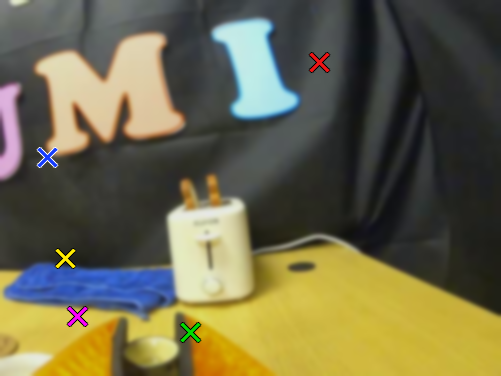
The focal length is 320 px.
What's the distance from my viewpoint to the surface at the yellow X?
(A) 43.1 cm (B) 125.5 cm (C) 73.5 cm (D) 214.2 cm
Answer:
C
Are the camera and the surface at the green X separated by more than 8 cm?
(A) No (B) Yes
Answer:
B
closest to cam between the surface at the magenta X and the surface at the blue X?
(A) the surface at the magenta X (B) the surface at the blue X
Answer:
A
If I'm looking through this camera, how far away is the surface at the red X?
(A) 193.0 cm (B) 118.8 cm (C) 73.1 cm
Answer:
C
